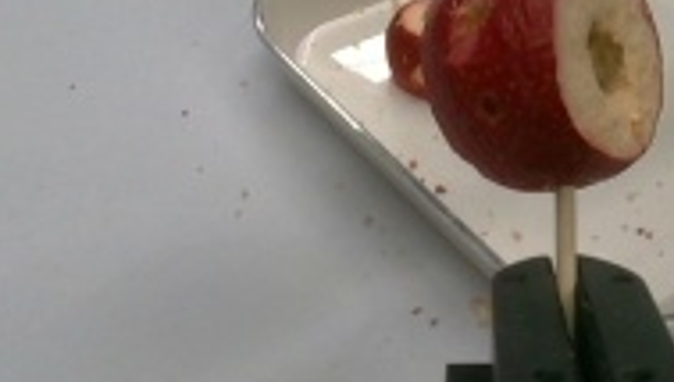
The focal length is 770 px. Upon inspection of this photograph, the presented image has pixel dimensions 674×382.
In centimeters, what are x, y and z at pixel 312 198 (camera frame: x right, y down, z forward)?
(-0.5, 0.2, 19.2)

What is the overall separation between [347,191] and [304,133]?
24 mm

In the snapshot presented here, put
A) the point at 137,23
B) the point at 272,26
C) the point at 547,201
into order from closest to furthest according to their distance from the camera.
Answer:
the point at 547,201
the point at 272,26
the point at 137,23

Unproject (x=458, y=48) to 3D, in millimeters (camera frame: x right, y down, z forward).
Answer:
(12, -14, 76)

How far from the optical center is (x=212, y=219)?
0.620ft

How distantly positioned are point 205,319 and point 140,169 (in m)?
0.05

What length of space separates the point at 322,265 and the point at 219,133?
0.171ft

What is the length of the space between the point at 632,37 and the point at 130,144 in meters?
0.15

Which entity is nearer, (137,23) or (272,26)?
(272,26)

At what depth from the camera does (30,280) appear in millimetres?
179

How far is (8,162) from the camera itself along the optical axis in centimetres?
20.6

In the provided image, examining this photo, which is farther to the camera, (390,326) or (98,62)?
(98,62)

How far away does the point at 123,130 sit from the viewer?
0.697 ft

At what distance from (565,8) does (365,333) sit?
104mm

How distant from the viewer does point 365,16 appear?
0.24 meters

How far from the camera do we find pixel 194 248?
0.18 meters

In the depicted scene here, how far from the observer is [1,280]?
179mm

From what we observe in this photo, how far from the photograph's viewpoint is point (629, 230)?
0.576ft

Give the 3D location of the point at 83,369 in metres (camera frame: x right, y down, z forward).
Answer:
(-0.049, 0.036, 0.162)

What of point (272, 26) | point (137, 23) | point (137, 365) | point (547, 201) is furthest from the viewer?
point (137, 23)

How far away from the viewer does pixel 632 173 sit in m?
0.19

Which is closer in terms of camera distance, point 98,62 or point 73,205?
point 73,205

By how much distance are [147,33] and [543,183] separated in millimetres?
185
